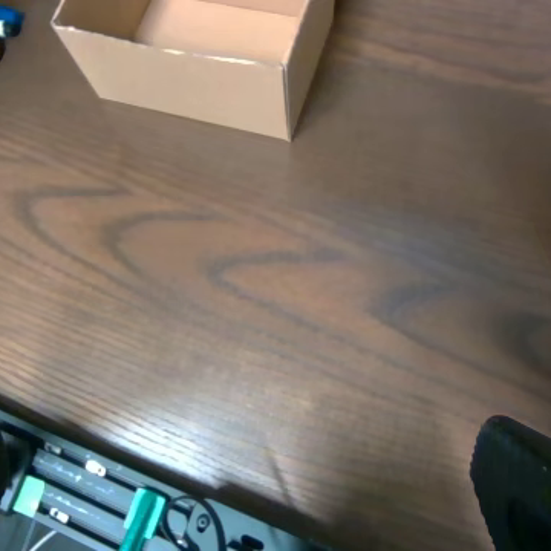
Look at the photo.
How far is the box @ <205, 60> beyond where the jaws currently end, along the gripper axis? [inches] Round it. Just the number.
12
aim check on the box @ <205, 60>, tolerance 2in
No
